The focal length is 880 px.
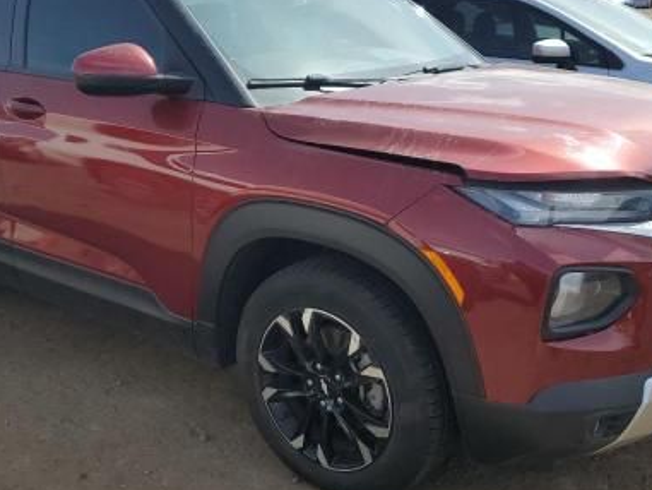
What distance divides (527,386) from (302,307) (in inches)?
30.6

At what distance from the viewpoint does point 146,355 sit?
4.22 meters

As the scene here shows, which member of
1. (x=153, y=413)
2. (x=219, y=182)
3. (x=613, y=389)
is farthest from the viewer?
(x=153, y=413)

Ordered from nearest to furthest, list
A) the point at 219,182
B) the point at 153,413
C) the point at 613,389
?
1. the point at 613,389
2. the point at 219,182
3. the point at 153,413

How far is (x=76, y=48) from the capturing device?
3559mm

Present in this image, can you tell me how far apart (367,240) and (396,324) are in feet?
0.89

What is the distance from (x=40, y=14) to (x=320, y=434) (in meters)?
2.15

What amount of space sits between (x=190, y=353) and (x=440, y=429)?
3.48 feet

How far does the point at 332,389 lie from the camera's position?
114 inches

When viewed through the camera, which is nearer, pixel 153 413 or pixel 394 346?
pixel 394 346

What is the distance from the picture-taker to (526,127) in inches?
105

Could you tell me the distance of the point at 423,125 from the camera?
2700 millimetres

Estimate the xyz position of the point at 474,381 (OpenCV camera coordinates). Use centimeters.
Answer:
(42, 39, 254)

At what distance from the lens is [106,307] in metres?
3.53

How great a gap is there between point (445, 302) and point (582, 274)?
379 millimetres

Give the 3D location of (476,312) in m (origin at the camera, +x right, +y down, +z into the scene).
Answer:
(0.42, 0.19, 2.48)

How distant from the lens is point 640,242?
2453mm

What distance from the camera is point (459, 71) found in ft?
12.1

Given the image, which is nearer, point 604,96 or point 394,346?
point 394,346

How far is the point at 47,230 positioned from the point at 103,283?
388 mm

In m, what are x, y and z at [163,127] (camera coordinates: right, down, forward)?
(-0.58, -0.42, 3.14)

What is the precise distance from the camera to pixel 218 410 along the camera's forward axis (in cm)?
368
